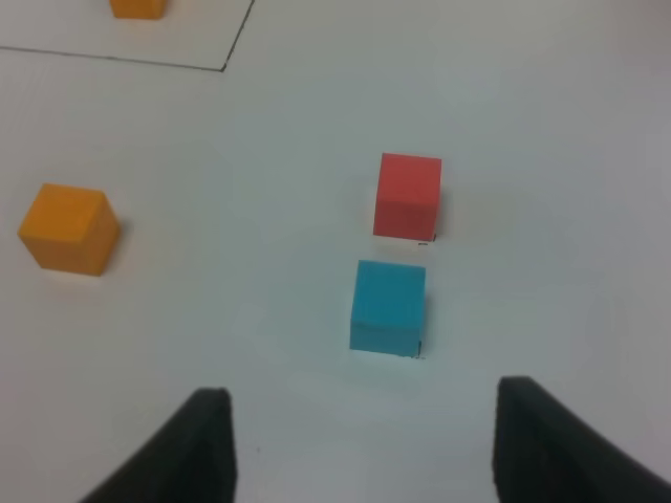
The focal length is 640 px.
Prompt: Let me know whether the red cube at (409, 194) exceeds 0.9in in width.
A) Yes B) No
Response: A)

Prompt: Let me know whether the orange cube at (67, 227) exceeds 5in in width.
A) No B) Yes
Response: A)

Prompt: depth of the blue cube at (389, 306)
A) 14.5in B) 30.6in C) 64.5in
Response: A)

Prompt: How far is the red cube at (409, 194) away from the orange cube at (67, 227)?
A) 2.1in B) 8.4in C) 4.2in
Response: B)

